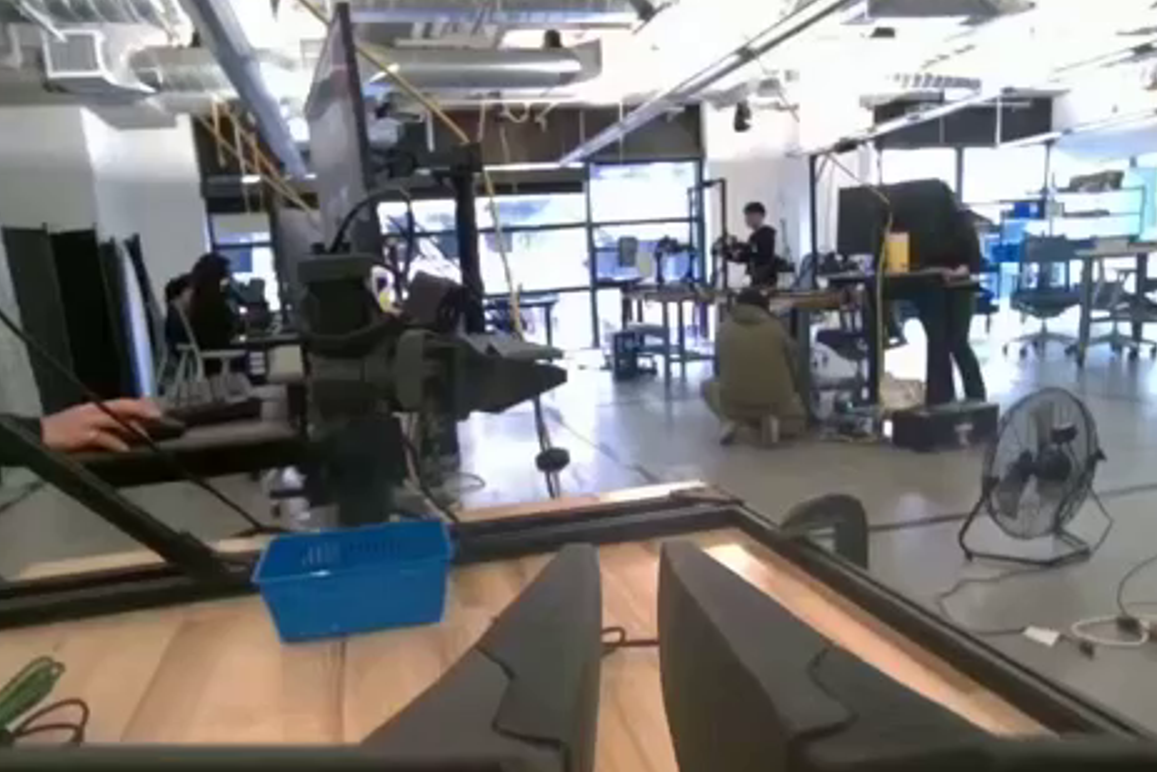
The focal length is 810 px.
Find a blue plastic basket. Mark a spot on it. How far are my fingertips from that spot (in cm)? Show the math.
Where the fingertips would meet: at (632, 576), depth: about 10.9 cm
Blue plastic basket: at (351, 580), depth: about 61.4 cm
Forward = object depth - fingertip depth = 61.4 - 10.9 = 50.5 cm
Right of the fingertips: about -16.4 cm
Down from the fingertips: about 8.9 cm
Straight-line distance = sqrt(forward^2 + right^2 + down^2) = sqrt(50.5^2 + (-16.4)^2 + 8.9^2) = 53.8 cm
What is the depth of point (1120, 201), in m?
4.928
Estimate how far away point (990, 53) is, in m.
4.881
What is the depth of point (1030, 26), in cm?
475.6
